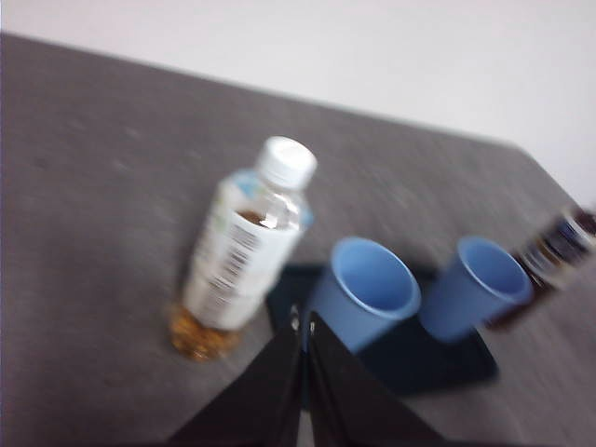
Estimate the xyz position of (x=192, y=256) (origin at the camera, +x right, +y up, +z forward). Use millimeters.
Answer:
(-118, -34, 443)

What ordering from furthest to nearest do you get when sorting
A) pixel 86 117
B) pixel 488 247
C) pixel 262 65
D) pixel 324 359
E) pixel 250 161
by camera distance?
pixel 262 65 > pixel 250 161 > pixel 86 117 > pixel 488 247 > pixel 324 359

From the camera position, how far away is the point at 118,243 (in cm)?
41.9

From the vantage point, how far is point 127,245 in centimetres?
42.2

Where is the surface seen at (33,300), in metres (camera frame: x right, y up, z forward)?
(-0.223, -0.063, 0.349)

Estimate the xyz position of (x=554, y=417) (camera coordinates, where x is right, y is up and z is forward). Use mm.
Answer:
(289, -225, 491)

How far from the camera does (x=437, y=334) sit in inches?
19.41

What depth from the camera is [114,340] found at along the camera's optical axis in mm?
353

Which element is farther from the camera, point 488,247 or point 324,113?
point 324,113

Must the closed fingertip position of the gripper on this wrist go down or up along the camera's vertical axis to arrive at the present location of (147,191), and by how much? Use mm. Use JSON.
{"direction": "up", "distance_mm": 67}

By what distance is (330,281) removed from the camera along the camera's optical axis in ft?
1.160

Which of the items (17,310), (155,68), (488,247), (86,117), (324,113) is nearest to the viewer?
(17,310)

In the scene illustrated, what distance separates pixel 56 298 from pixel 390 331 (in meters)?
0.333

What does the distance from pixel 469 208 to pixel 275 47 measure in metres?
0.442

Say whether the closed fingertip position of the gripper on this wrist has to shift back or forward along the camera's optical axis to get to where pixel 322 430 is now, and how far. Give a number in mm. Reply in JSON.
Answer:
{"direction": "back", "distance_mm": 28}

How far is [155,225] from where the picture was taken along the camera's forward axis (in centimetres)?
45.3

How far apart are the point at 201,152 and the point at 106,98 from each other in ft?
0.477

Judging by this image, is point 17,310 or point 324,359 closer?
point 324,359

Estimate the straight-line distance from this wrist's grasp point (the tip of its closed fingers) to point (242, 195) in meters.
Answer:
0.155

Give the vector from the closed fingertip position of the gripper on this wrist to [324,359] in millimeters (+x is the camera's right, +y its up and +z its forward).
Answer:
(3, 0, -31)

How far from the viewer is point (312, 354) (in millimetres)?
101

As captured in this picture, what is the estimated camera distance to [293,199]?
27.3cm

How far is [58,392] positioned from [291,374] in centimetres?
29.6

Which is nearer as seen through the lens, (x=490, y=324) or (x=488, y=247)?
(x=488, y=247)

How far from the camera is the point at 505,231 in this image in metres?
0.760

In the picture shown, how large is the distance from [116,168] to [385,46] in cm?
52.8

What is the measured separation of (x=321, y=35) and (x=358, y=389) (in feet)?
2.398
